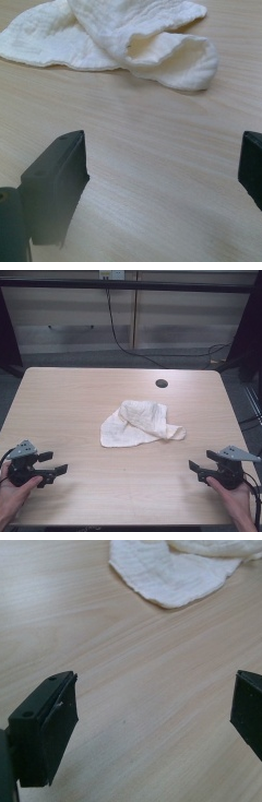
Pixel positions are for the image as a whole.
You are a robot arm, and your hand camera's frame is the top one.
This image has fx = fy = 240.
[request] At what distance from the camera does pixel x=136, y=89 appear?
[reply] 20.8 centimeters
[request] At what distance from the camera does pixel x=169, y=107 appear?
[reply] 18.8 centimeters
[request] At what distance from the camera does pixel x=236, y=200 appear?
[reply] 13.3 centimeters
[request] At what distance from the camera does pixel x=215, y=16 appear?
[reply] 27.4 centimeters
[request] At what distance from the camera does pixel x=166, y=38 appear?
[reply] 20.7 centimeters
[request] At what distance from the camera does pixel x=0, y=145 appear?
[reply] 18.7 centimeters
